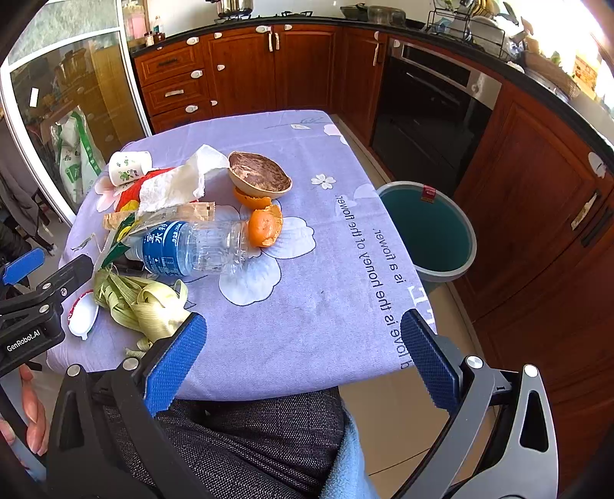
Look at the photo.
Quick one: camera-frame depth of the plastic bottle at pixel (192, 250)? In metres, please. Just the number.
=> 0.224
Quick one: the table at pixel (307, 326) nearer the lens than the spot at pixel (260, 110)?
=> yes
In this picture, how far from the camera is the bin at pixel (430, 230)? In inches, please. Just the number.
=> 20.0
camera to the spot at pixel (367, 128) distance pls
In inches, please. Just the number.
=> 43.5
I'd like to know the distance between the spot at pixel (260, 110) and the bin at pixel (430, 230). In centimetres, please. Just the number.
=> 130.6
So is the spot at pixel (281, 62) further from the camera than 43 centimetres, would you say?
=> yes
